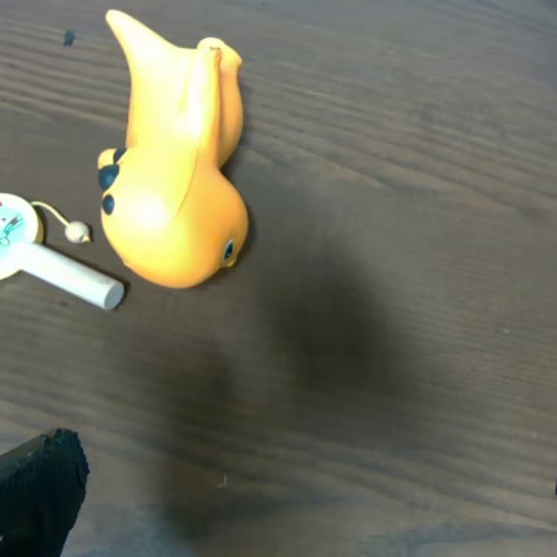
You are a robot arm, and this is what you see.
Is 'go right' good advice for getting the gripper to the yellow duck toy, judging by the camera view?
no
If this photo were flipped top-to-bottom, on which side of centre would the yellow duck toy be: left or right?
left
